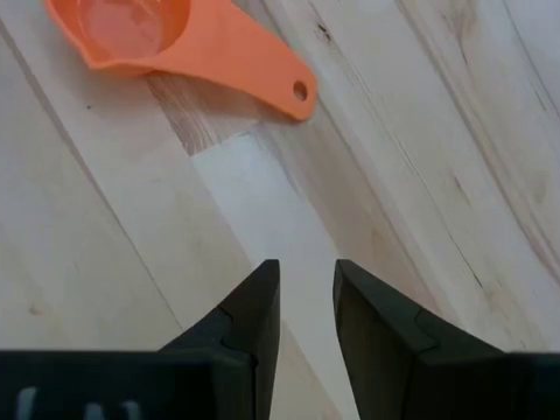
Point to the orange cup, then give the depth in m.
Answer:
[175, 41], 0.163 m

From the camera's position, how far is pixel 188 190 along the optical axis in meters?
0.184

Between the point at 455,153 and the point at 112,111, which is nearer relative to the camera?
the point at 112,111

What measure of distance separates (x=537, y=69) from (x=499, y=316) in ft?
0.544

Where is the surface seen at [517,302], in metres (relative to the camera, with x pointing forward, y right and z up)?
(0.230, 0.146, -0.057)

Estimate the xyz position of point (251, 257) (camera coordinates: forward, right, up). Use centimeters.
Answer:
(18.9, -1.4, -2.4)

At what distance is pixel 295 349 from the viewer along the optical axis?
0.627 ft

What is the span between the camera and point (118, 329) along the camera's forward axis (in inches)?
6.68

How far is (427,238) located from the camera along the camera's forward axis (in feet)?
0.714

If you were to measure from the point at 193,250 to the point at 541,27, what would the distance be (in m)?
0.274

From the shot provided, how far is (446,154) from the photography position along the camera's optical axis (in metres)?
0.227

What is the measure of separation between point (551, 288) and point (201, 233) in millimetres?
221

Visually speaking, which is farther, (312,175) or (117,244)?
(312,175)

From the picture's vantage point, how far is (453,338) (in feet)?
0.204

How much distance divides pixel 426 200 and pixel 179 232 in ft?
0.461

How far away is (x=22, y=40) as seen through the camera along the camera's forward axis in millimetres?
171

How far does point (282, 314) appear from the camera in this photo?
19.1 centimetres

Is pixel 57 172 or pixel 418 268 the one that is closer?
pixel 57 172
